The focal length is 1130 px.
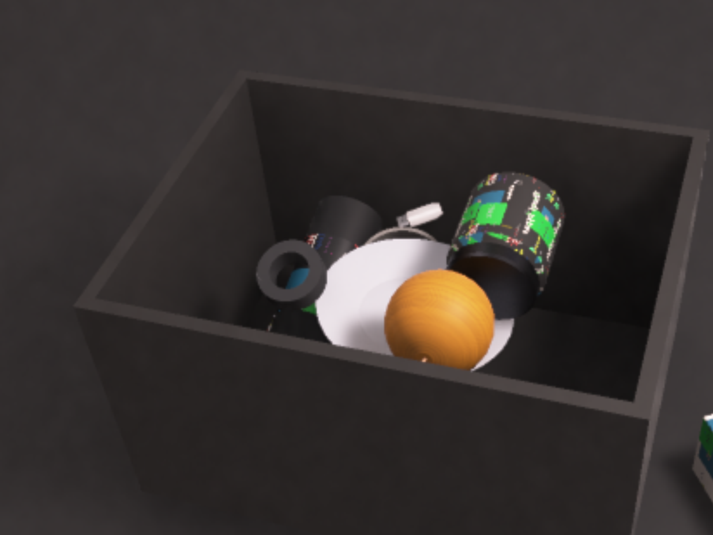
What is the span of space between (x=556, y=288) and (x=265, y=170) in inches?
11.38

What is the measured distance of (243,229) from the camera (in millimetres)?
1035

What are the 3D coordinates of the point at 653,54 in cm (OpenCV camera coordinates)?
(35.3, -25.2, 135.6)

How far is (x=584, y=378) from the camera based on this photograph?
0.99m

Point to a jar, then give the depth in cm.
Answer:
(507, 241), 84.4 cm

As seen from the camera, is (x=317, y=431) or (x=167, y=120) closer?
(x=317, y=431)

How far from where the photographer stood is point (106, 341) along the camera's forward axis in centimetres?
81.5

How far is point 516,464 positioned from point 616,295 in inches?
12.19

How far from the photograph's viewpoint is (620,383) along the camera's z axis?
38.80 inches

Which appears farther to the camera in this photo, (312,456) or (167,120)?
(167,120)

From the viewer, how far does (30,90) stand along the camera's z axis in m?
1.41

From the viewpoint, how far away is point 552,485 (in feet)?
2.49

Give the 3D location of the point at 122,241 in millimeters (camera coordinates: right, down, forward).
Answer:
(-174, -19, 846)

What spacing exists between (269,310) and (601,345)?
1.032ft

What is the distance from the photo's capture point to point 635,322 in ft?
3.38

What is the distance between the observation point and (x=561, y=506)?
0.77 meters

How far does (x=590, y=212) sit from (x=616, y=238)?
34 millimetres
